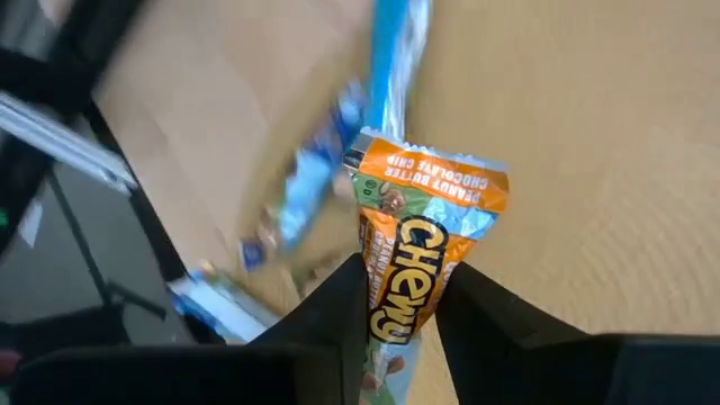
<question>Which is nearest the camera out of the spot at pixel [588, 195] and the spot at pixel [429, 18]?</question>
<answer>the spot at pixel [588, 195]</answer>
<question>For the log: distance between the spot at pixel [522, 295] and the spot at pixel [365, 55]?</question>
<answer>6.2 inches</answer>
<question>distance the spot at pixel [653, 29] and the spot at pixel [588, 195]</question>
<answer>2.9 inches</answer>
